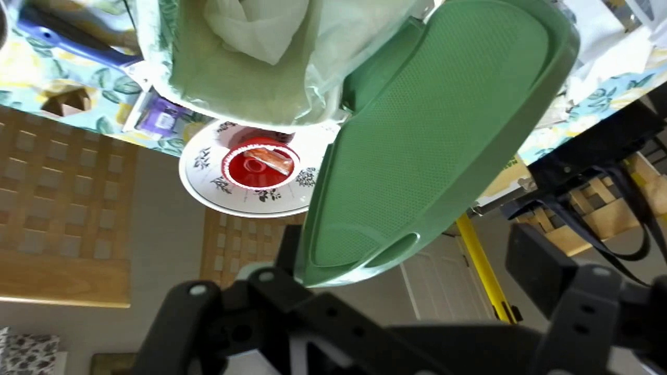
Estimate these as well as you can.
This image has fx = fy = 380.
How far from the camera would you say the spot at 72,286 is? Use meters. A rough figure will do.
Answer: 0.74 meters
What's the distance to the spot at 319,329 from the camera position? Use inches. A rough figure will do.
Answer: 3 inches
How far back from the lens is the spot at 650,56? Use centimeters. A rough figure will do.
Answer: 72 centimeters
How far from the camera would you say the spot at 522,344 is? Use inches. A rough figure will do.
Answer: 3 inches
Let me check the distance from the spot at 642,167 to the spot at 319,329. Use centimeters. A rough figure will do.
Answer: 125 centimeters
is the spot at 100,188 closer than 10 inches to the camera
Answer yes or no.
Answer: no
